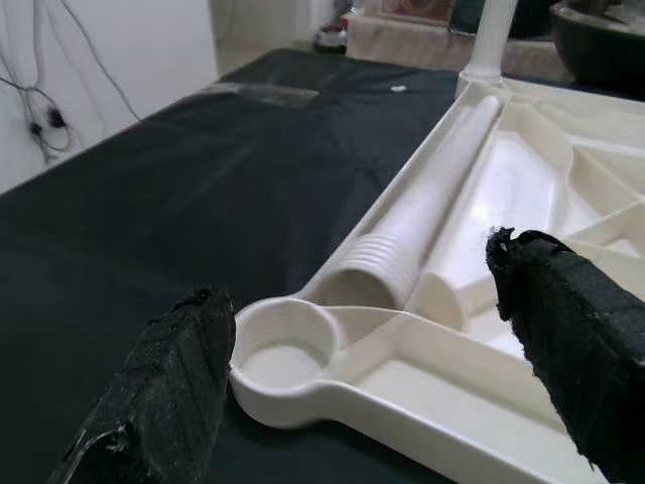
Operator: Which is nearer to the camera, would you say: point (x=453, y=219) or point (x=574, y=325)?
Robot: point (x=574, y=325)
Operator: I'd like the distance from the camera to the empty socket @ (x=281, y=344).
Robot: 19.3 centimetres
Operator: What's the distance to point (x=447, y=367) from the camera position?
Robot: 18.1 centimetres
